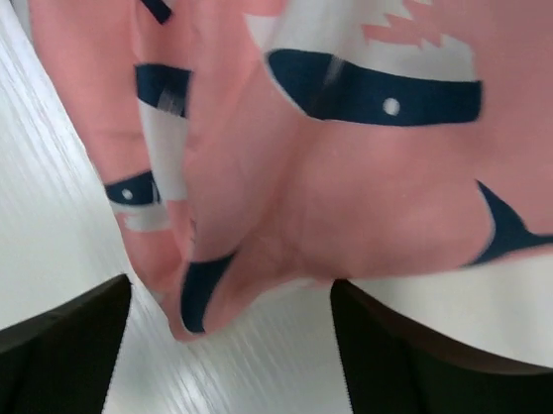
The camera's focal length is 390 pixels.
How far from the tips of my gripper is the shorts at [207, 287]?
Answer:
Approx. 9 millimeters.
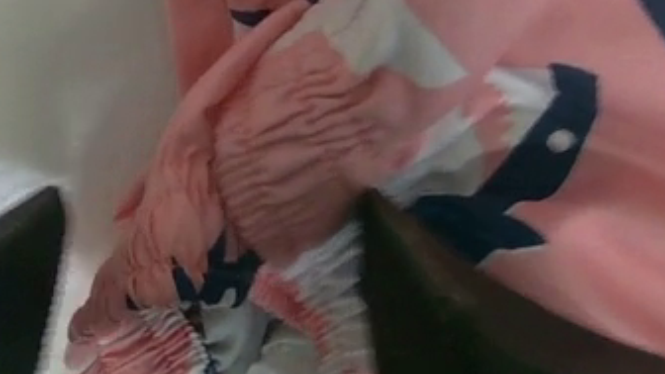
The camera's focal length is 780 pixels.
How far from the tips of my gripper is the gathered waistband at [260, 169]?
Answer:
Approx. 28 millimeters.
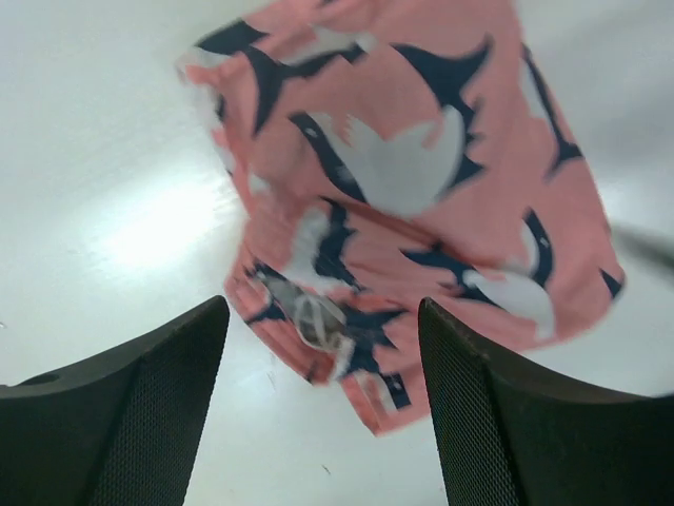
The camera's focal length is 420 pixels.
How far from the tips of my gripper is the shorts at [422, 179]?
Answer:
Approx. 131 millimeters.
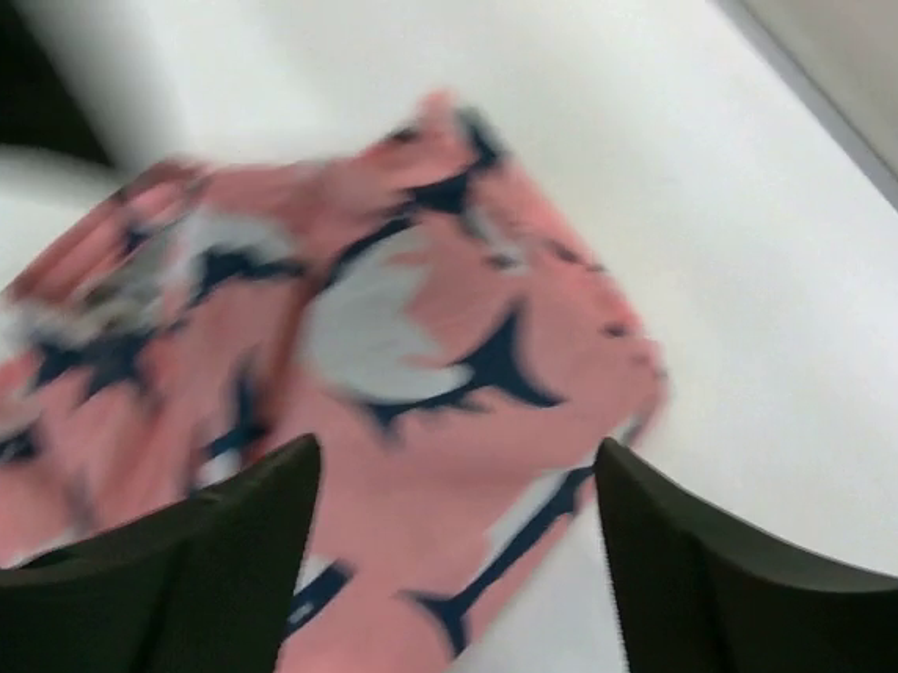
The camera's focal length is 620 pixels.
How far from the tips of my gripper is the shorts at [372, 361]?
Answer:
Approx. 131 millimeters.
